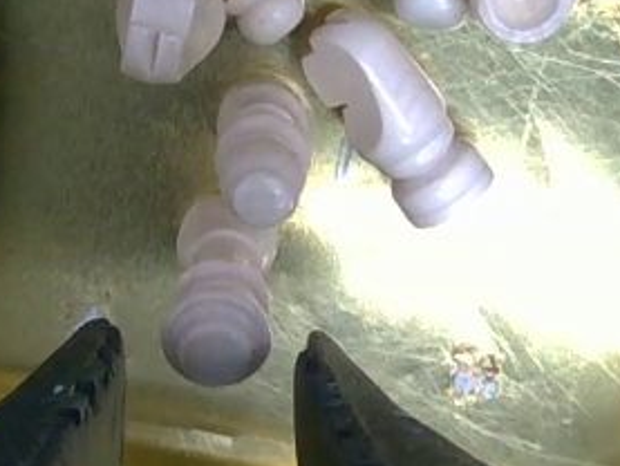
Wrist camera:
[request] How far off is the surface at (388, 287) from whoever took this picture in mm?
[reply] Around 186 mm
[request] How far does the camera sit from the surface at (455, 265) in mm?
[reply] Around 184 mm
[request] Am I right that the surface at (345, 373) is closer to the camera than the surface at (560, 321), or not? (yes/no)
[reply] Yes
